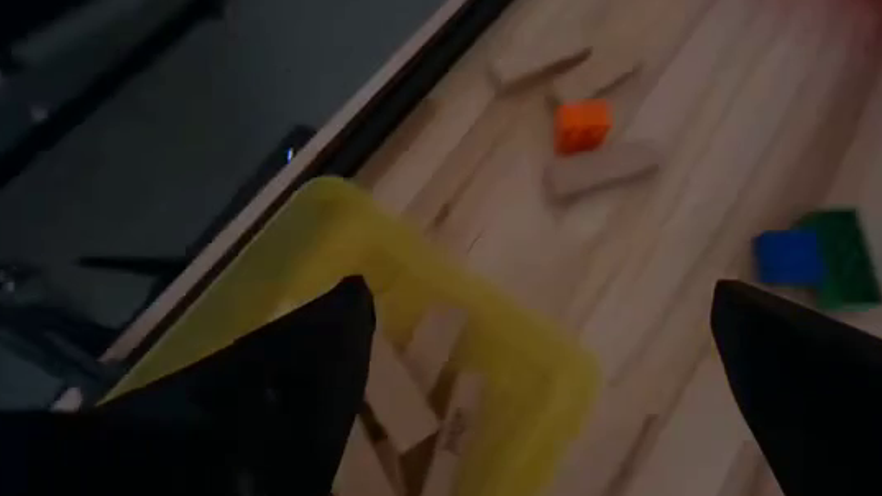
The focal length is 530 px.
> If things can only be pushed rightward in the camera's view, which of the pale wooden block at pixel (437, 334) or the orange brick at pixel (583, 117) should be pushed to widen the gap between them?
the orange brick
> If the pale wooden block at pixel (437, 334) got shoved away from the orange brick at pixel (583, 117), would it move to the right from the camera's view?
no
